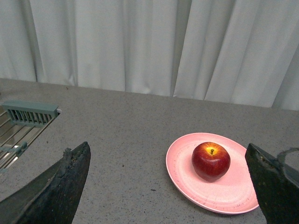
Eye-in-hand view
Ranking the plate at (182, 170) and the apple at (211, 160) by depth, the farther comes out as the plate.
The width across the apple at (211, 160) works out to 8 centimeters.
